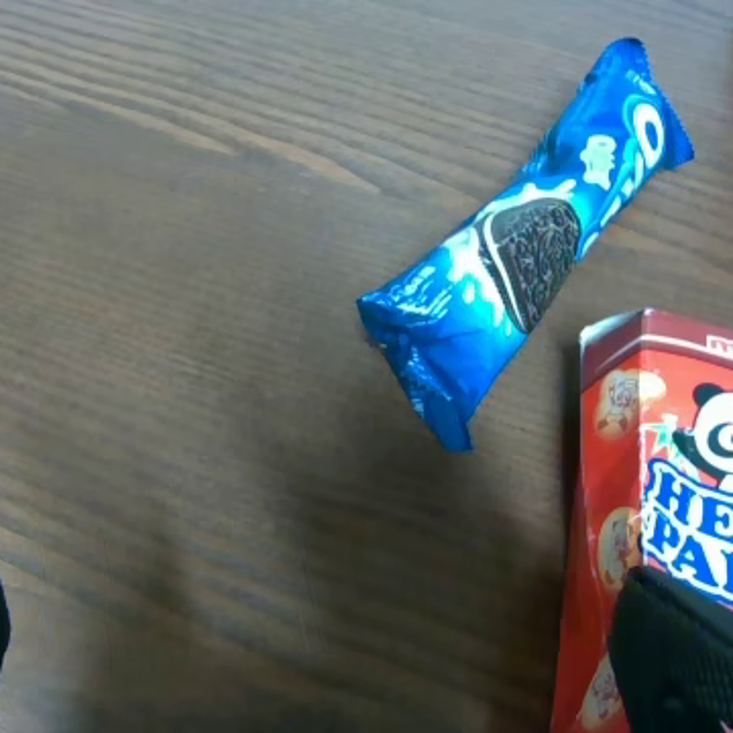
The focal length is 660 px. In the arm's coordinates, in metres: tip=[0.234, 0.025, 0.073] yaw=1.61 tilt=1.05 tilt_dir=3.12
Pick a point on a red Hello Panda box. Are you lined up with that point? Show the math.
Red Hello Panda box: pixel (727, 495)
Where the gripper would land if it went straight down: (264, 688)
Offset right in the image ≈ 0.107 m
Offset up in the image ≈ 0.037 m
Image right, in the arm's axes = (cos(yaw), sin(yaw)) = (cos(1.61), sin(1.61)) = (-0.039, 0.999)
Image up, in the arm's axes = (-sin(yaw), cos(yaw)) = (-0.999, -0.039)
Move = offset right × image right + offset up × image up = 0.107 × (-0.039, 0.999) + 0.037 × (-0.999, -0.039) = (-0.041, 0.105) m
Target = tip + move = (0.234, 0.025) + (-0.041, 0.105) = (0.193, 0.130) m
Length of the move = √((-0.041)² + 0.105²) = 0.113 m
Lined up (within 0.02 m)? 0.113 ≥ 0.02, so no
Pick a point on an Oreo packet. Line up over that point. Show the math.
Oreo packet: pixel (450, 316)
Where the gripper would land if it went straight down: (264, 688)
Offset right in the image ≈ 0.046 m
Offset up in the image ≈ 0.089 m
Image right, in the arm's axes = (cos(yaw), sin(yaw)) = (cos(1.61), sin(1.61)) = (-0.039, 0.999)
Image up, in the arm's axes = (-sin(yaw), cos(yaw)) = (-0.999, -0.039)
Move = offset right × image right + offset up × image up = 0.046 × (-0.039, 0.999) + 0.089 × (-0.999, -0.039) = (-0.091, 0.042) m
Target = tip + move = (0.234, 0.025) + (-0.091, 0.042) = (0.143, 0.067) m
Length of the move = √((-0.091)² + 0.042²) = 0.100 m
Already lined up (within 0.02 m)? 0.100 ≥ 0.02, so no
